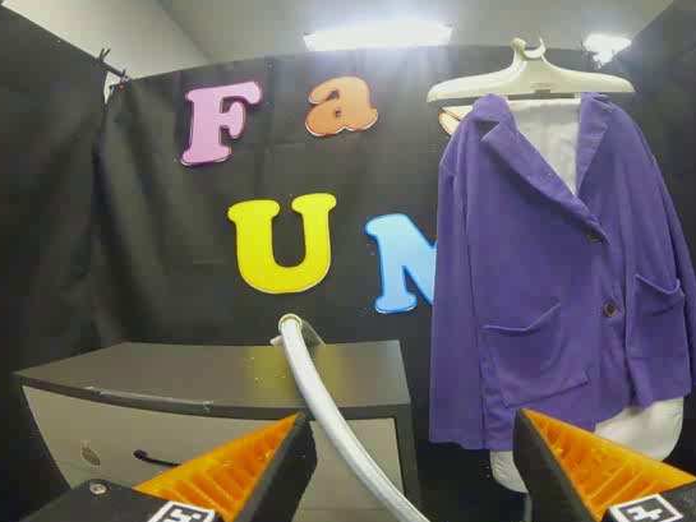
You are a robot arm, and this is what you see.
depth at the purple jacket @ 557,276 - 55.8 cm
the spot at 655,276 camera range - 48.9 cm
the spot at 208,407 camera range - 40.8 cm
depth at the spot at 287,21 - 242.4 cm
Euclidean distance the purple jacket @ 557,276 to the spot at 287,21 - 277.5 cm
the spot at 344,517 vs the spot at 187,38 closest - the spot at 344,517
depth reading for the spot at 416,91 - 115.5 cm
